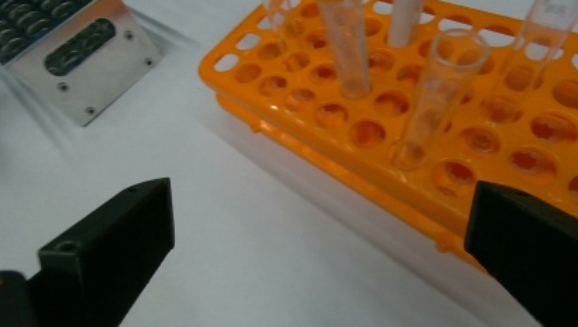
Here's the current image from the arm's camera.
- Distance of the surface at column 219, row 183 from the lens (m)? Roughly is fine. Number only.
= 0.22
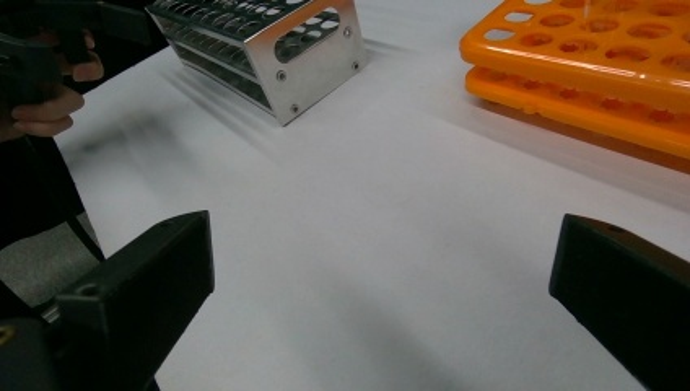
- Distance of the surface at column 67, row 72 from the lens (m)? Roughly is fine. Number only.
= 0.30
